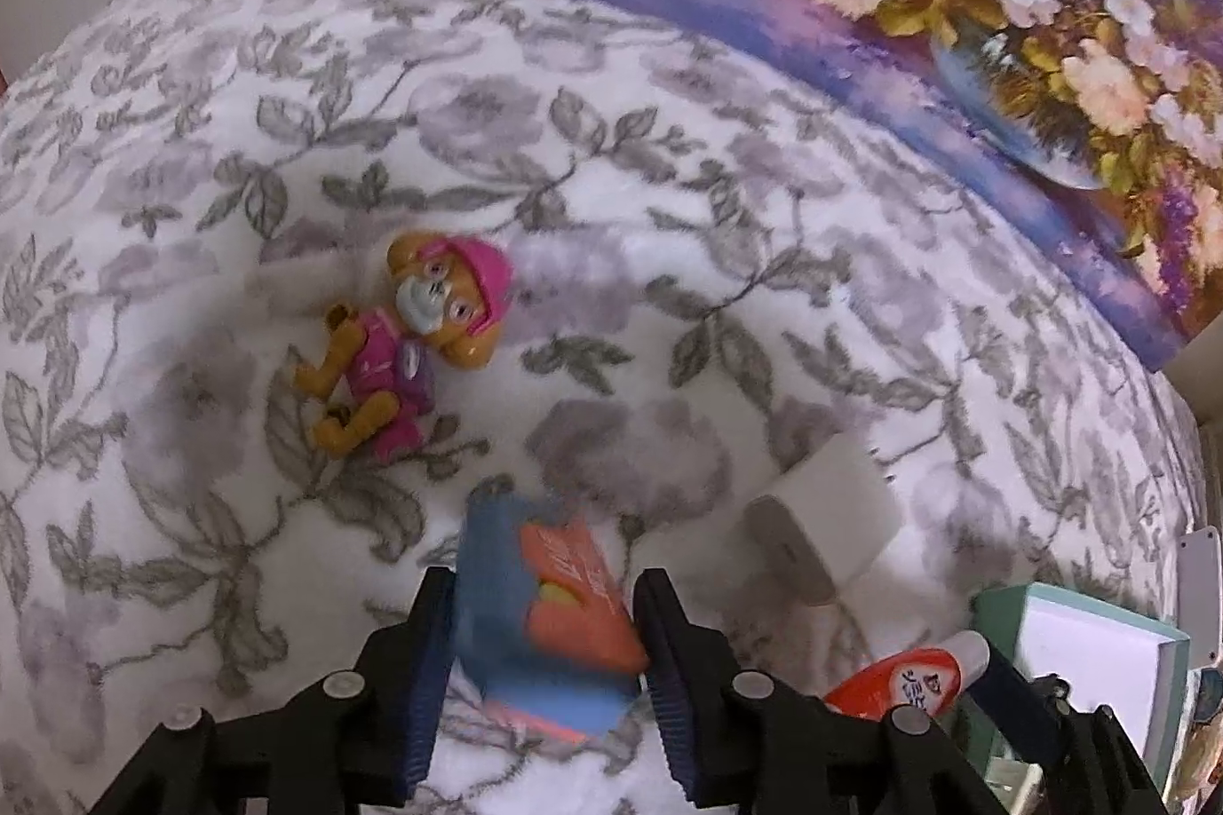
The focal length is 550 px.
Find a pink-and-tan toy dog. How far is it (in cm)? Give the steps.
Location: (447, 304)
Opposite edges: (319, 445), (486, 241)
Apparent size = √((486 − 319)² + (445 − 241)²) = 264 px
True size ≈ 7.8 cm
Depth = focal length × true size ÷ apparent size = 550 × 7.8 ÷ 264 = 16.2 cm
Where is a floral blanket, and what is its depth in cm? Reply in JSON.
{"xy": [91, 521], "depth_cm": 14.6}
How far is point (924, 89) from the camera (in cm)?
22.5
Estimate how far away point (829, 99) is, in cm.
26.3
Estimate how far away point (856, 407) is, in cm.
19.0
